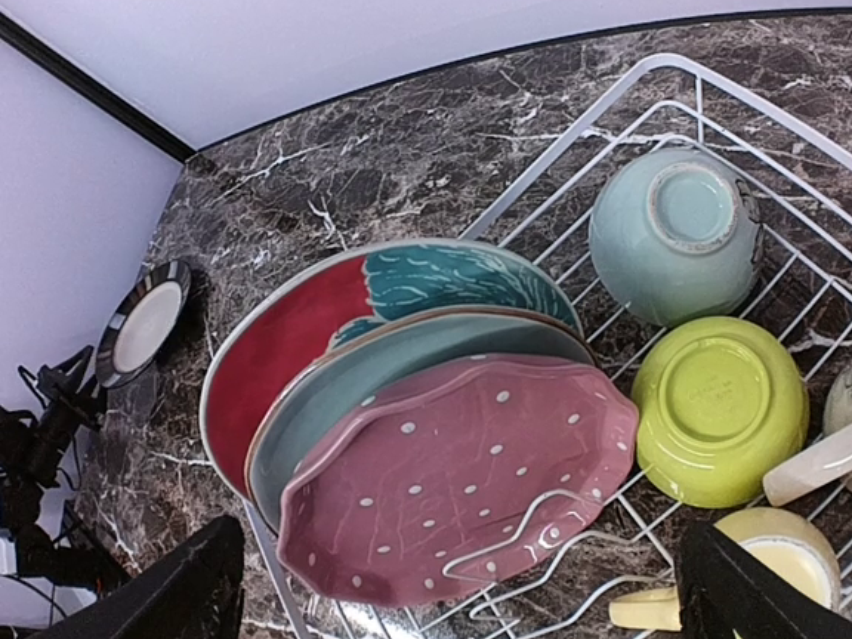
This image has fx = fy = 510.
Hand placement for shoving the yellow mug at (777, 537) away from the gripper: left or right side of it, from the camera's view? left
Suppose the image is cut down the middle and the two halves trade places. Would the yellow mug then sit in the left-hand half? yes
